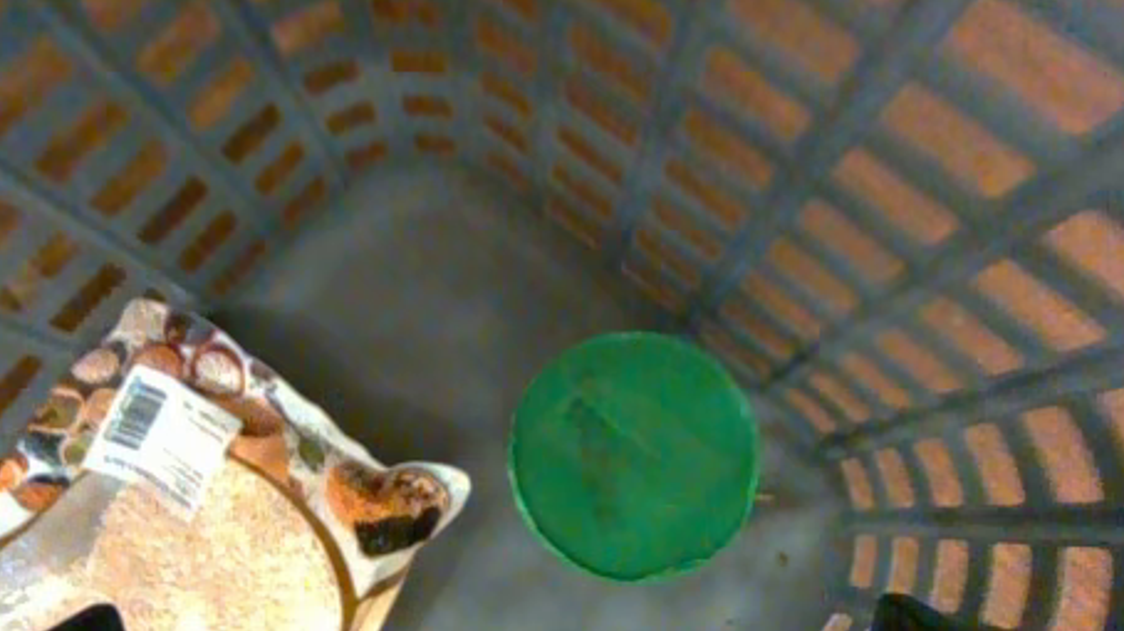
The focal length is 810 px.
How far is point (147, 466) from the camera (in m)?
0.281
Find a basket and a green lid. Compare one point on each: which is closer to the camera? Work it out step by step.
Basket: pixel (998, 283), depth ≈ 15.3 cm
Green lid: pixel (632, 454), depth ≈ 20.9 cm
Compare the depths: 15.3 < 20.9
Closer: basket
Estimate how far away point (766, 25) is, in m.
0.144
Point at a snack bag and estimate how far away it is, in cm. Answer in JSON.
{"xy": [184, 580], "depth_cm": 27.4}
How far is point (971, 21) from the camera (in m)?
0.114
